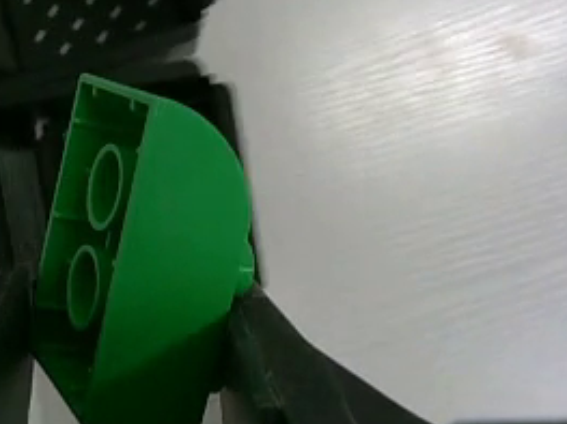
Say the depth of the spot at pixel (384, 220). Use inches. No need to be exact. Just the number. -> 15
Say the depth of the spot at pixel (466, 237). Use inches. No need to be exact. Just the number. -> 15
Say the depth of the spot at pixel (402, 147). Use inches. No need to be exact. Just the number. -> 15
